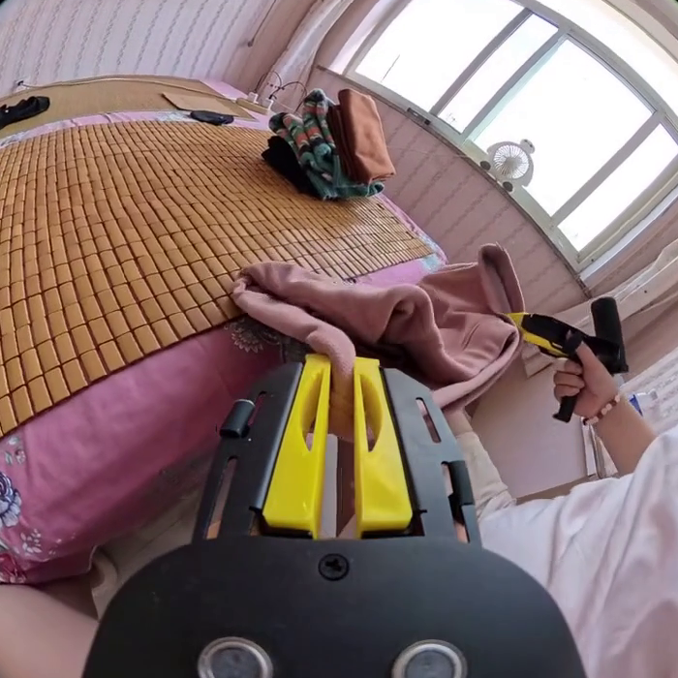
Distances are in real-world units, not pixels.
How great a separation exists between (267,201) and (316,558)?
75.1 cm

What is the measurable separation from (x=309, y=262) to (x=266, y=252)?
9.3cm

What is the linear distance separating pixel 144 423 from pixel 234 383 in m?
0.12

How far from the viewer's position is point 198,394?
30.2 cm

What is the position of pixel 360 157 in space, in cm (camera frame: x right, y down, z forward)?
(6.2, -54.7, 72.1)

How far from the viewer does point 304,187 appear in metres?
0.81

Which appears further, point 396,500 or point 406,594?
point 396,500

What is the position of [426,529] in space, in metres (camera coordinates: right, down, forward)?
(0.022, 0.047, 0.055)

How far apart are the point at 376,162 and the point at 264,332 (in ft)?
2.37

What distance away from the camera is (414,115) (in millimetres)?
1489

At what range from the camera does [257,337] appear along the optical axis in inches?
15.15

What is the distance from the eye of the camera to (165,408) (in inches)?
10.61

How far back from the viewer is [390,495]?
2.57 inches

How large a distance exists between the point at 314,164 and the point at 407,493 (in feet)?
2.93

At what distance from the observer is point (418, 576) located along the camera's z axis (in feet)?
0.14

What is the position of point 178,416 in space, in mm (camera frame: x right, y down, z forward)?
(-188, 87, 279)

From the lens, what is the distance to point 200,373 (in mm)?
314

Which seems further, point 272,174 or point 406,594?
point 272,174

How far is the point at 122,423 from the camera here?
9.06 inches

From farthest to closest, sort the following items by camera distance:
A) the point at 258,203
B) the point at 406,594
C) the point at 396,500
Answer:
the point at 258,203, the point at 396,500, the point at 406,594

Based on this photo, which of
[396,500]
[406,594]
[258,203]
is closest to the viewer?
[406,594]

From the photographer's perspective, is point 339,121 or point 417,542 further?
point 339,121
